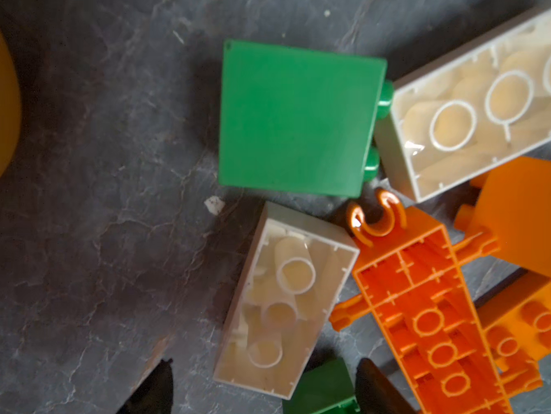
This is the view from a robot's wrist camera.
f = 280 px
The gripper is, relative to the green brick at (326, 404) in this image, on the left.
best vertical move in the frame to get closer to the green brick at (326, 404): down
Toward the white brick at (285, 296), the green brick at (326, 404) must move in the image in this vertical direction: up.
